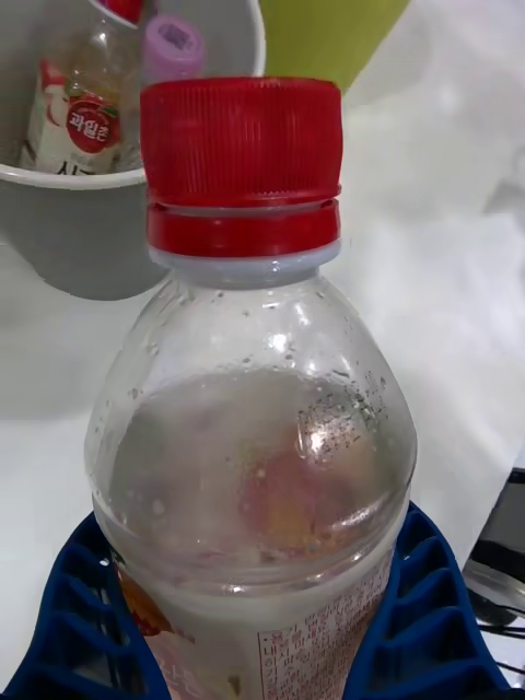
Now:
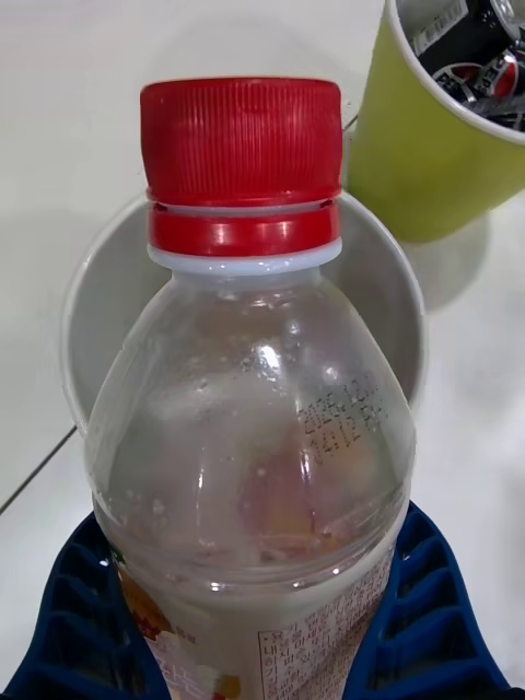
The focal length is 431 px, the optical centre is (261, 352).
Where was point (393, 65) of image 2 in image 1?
out of view
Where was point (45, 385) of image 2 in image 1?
out of view
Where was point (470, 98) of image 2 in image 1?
out of view
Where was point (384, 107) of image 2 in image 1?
out of view
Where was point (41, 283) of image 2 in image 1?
out of view
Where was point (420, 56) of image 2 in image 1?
out of view
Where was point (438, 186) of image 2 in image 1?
[288, 23]
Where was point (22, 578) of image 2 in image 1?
out of view
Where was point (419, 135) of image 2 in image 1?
out of view
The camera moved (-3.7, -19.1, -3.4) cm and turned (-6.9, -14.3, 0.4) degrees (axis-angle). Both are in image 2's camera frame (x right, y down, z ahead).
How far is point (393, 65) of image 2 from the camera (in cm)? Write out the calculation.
In image 1: out of view, so can't triangulate
Depth by eye ≈ 28.1 cm
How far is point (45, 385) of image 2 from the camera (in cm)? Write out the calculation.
In image 1: out of view, so can't triangulate
Depth by eye ≈ 45.7 cm
